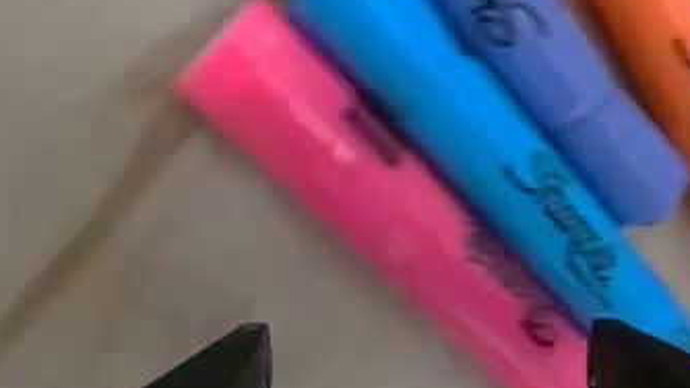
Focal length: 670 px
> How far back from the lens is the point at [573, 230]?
about 11.0 cm
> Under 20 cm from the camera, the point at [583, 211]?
yes
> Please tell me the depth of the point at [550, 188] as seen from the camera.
about 10.8 cm
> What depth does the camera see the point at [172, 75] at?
about 10.2 cm
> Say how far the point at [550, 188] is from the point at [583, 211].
about 0.8 cm
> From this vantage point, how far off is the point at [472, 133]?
about 10.3 cm
